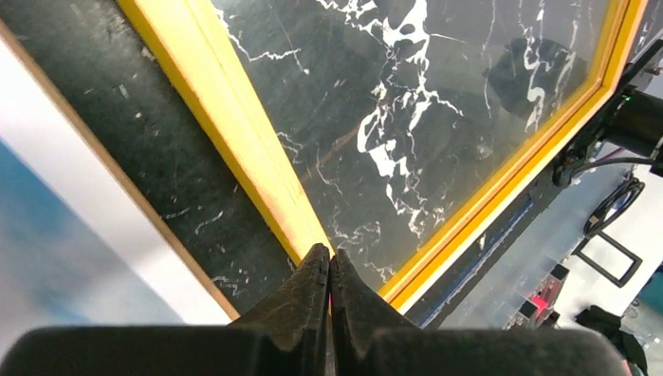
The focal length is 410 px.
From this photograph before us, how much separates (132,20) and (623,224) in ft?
8.400

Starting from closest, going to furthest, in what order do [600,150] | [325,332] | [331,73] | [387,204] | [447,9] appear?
[325,332], [331,73], [447,9], [387,204], [600,150]

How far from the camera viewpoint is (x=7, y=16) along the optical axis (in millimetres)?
93

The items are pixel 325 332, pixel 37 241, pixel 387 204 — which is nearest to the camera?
pixel 325 332

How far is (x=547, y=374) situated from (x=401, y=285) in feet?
0.928

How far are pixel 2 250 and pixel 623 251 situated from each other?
2.473 m

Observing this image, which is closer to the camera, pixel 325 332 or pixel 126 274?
pixel 325 332

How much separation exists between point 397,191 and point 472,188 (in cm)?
10.5

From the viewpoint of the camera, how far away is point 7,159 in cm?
10.3

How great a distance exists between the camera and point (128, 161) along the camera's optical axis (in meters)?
0.128

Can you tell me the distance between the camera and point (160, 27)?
11.0 centimetres

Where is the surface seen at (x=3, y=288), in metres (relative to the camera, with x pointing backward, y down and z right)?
(-0.118, 0.029, -0.096)

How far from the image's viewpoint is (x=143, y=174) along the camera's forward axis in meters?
0.134

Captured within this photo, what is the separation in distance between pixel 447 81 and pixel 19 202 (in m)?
0.196

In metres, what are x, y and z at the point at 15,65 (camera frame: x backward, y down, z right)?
(-0.095, -0.028, -0.073)

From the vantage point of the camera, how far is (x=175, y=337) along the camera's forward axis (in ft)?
0.107

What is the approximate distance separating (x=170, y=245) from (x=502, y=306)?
63.3 cm

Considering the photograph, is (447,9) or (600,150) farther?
(600,150)

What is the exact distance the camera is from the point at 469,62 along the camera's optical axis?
0.229 metres

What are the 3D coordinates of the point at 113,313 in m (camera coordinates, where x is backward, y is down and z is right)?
(-0.148, 0.046, -0.080)

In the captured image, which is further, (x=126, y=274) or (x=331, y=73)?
(x=331, y=73)

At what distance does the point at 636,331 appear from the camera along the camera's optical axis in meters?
2.111

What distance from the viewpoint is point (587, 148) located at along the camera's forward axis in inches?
17.91
